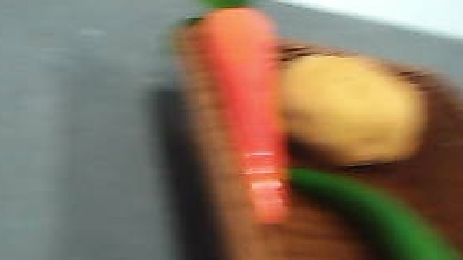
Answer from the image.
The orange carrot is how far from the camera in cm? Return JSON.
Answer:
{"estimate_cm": 42.6}
